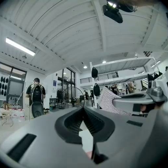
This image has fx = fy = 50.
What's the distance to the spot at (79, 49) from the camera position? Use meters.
roughly 1.696 meters
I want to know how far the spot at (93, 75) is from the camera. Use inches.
roughly 43.7 inches
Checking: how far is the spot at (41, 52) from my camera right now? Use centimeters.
roughly 142.9 centimeters
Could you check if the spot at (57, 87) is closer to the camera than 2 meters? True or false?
false
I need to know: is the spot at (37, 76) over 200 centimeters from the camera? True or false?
true
